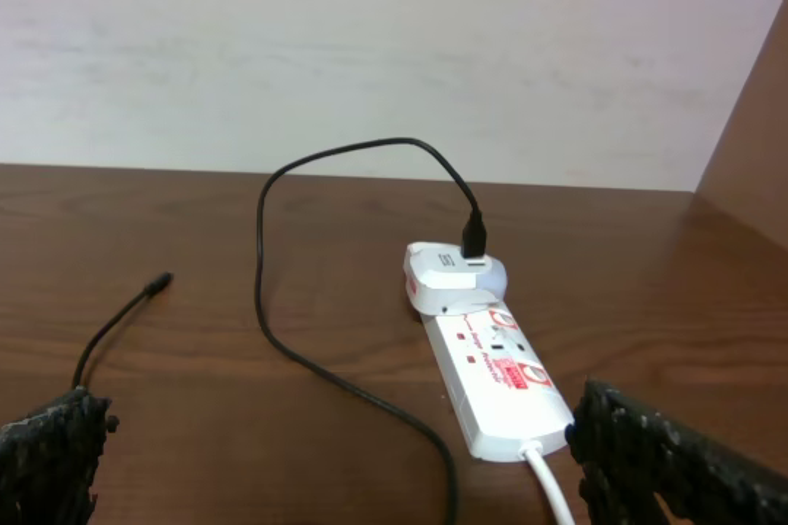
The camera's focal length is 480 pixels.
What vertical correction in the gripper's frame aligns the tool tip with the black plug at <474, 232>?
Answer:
It's 5.2 centimetres down in the gripper's frame.
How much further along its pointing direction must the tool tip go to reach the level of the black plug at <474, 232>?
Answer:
Close to 24.7 centimetres.
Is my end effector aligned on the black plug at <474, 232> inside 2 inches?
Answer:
No.
